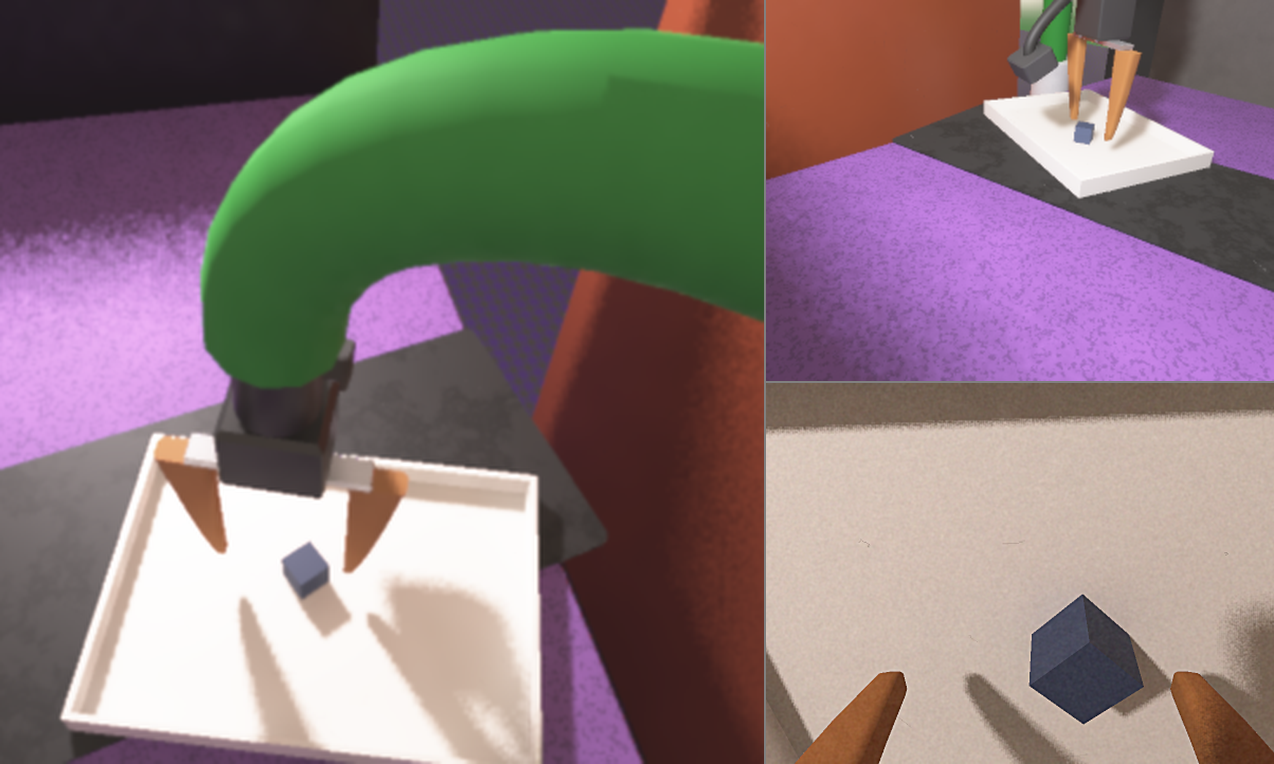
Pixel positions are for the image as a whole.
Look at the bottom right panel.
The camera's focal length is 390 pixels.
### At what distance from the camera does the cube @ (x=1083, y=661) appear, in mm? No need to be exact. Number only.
104

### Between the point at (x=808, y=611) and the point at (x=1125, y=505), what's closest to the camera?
point at (x=1125, y=505)

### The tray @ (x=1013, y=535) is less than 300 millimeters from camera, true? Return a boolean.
true

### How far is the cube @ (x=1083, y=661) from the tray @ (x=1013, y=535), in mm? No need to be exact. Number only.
40

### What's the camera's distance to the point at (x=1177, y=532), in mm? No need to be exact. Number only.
107

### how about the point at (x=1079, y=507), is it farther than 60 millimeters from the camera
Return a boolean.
true

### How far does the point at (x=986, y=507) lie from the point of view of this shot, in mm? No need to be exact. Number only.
107

